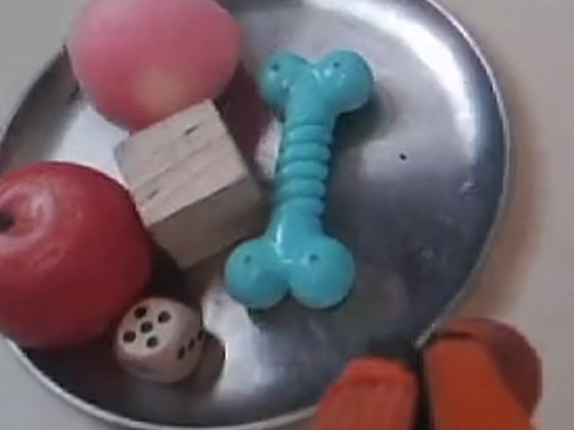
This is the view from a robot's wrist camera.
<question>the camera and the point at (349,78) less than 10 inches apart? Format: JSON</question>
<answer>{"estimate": false}</answer>
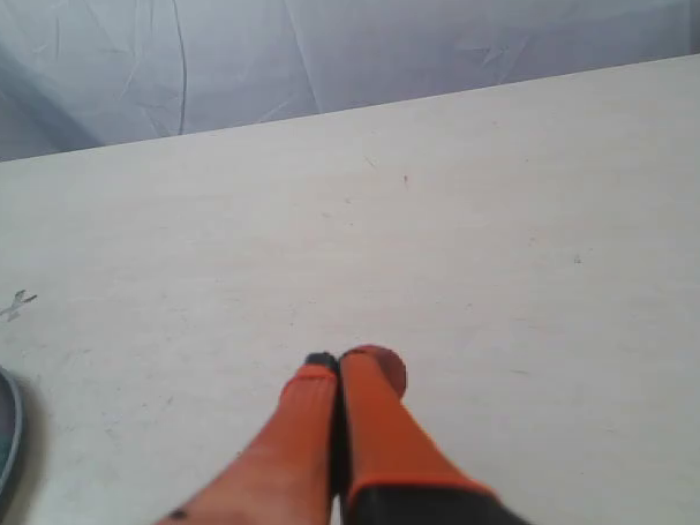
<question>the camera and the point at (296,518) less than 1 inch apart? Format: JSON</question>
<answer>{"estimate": false}</answer>
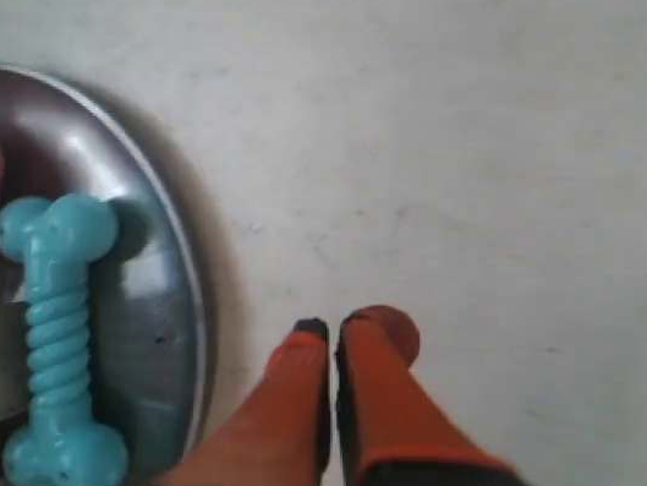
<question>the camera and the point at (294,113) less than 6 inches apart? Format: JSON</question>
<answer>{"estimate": false}</answer>
